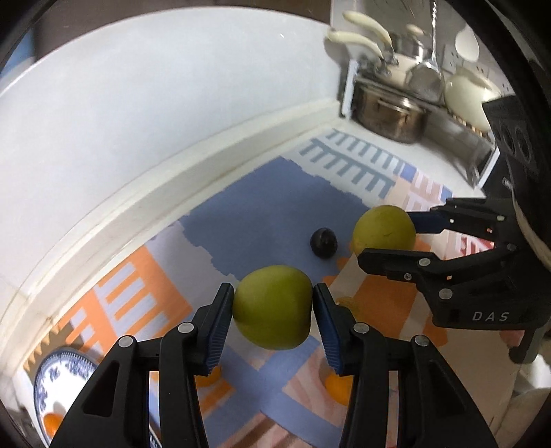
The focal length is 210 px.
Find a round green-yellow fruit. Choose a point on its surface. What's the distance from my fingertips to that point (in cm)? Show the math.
Where the fingertips would meet: pixel (272, 289), depth ≈ 13.1 cm
Round green-yellow fruit: pixel (272, 301), depth ≈ 9.9 cm
Forward = object depth − fingertip depth = 9.9 − 13.1 = -3.2 cm
Right of the fingertips ≈ 0.0 cm
Down from the fingertips ≈ -0.2 cm
Distance = √(forward² + right² + down²) = √((-3.2)² + 0.0² + (-0.2)²) = 3.2 cm
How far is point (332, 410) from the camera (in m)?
0.120
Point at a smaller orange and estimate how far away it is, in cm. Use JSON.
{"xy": [201, 382], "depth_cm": 12.3}
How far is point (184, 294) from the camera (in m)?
0.183
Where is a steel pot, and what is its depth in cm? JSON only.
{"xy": [387, 114], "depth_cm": 36.3}
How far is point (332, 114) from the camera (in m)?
0.437
